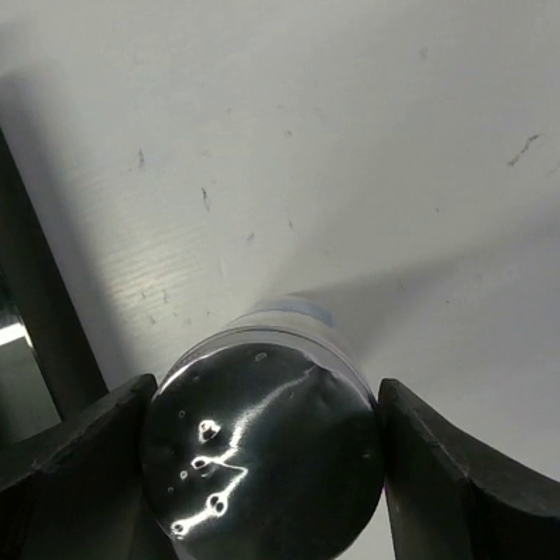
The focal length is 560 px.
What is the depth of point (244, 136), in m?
0.262
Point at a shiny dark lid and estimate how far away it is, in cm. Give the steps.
Pixel: (261, 445)
Opposite edges: (141, 459), (382, 459)
Size in the image = 382 - 141 = 241 px
True size ~ 5.4 cm
Depth = focal length * true size / size in the image = 560 * 5.4 / 241 = 12.5 cm
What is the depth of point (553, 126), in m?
0.253
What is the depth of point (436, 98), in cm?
25.5
